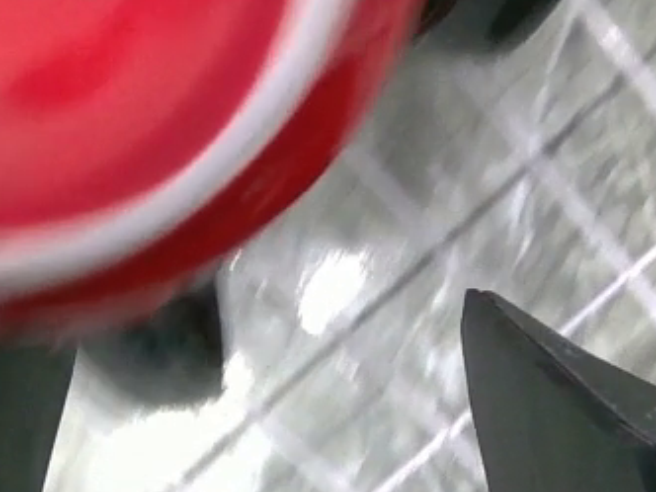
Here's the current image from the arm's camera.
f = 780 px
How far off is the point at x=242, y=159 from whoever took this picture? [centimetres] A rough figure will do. The point at x=242, y=159 appears at a camera distance of 6 centimeters.
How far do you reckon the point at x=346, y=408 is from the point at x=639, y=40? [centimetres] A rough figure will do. The real-world distance between the point at x=346, y=408 and the point at x=639, y=40 is approximately 13 centimeters.
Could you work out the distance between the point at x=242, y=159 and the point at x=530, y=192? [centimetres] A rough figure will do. The 3D distance between the point at x=242, y=159 and the point at x=530, y=192 comes to 16 centimeters.
